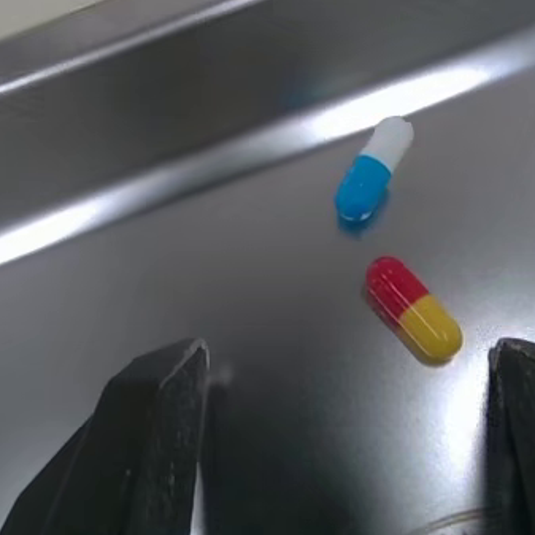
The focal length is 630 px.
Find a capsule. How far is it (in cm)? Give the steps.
Pixel: (399, 296)
Endpoints: (372, 266), (453, 357)
Size in the image = sqrt((453 - 372)**2 + (357 - 266)**2) = 122 px
Physical size ~ 2.1 cm
Distance from the camera = focal length * physical size / size in the image = 630 * 2.1 / 122 = 10.8 cm
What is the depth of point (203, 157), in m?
0.12
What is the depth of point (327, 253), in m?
0.12
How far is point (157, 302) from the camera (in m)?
0.12
